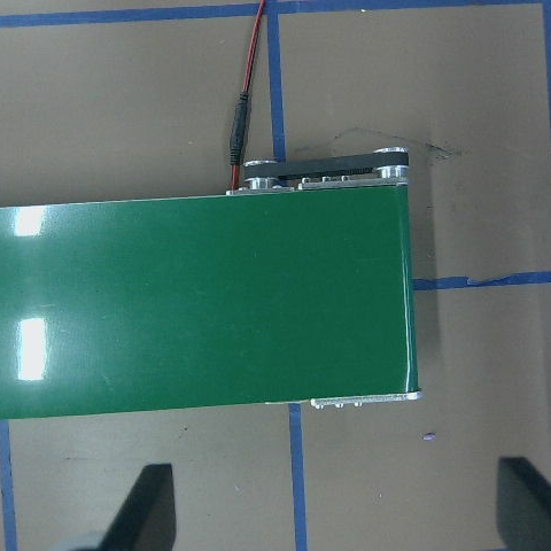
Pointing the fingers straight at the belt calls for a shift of 11.2 cm to the left and 2.2 cm up.
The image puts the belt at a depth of 38.0 cm.
